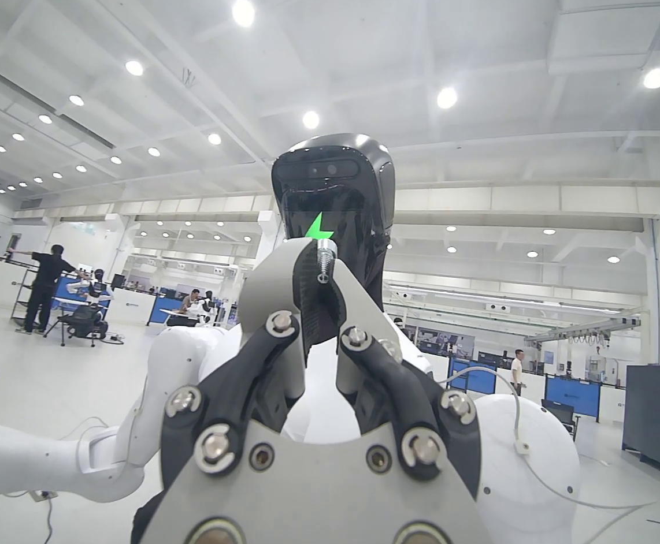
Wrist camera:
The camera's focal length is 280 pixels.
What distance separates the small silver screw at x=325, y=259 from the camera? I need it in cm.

12.9 centimetres from the camera.

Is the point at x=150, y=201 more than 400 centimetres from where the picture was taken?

yep

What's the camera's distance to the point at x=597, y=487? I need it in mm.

2474 millimetres, roughly.

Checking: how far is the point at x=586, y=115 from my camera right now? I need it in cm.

It's about 339.2 centimetres away.

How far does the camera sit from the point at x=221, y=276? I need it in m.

It's about 6.891 metres away.

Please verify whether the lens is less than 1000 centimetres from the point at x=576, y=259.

yep

